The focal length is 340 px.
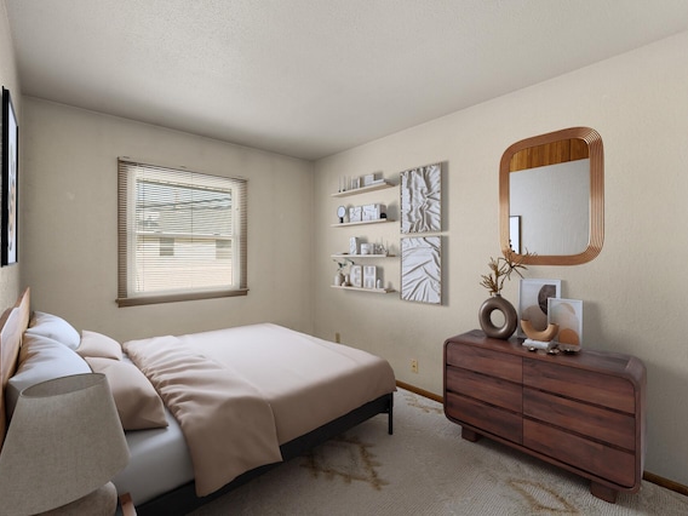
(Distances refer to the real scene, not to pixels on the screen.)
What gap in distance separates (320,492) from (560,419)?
150 centimetres

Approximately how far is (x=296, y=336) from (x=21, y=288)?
2.22m

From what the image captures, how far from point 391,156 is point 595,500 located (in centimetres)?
316

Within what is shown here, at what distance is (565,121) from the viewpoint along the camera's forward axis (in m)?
2.52

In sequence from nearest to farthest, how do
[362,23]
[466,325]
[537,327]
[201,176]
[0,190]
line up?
[0,190]
[362,23]
[537,327]
[466,325]
[201,176]

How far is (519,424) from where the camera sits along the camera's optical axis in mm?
2259

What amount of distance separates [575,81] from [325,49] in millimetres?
1795

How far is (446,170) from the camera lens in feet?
10.6

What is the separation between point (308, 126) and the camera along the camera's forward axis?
3451 millimetres

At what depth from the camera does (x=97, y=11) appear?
180 centimetres

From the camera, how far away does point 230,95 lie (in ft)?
9.02

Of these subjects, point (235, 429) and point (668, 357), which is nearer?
point (235, 429)

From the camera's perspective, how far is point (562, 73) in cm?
250

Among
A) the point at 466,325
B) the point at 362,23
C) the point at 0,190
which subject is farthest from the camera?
the point at 466,325

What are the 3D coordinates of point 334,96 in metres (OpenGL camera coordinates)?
(-0.08, 1.33, -2.81)

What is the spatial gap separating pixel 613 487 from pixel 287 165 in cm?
419

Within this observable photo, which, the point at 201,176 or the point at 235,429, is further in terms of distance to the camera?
the point at 201,176

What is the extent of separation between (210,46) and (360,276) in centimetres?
263

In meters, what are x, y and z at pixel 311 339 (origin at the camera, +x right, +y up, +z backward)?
(-0.29, -0.75, -3.11)

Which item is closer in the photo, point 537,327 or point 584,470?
point 584,470

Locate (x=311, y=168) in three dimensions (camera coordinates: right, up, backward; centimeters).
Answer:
(-45, 123, -472)

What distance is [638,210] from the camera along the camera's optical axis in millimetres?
2214

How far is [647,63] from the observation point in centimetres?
217
